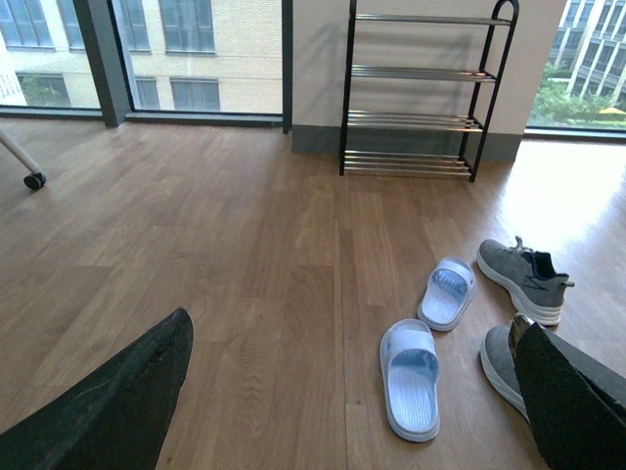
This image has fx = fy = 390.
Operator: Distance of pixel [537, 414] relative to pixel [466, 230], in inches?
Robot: 43.0
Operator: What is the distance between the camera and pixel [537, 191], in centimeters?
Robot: 134.0
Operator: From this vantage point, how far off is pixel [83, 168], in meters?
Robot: 1.454
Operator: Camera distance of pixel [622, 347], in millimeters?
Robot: 754
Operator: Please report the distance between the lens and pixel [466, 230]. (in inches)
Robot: 43.5
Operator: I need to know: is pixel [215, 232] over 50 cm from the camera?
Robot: yes
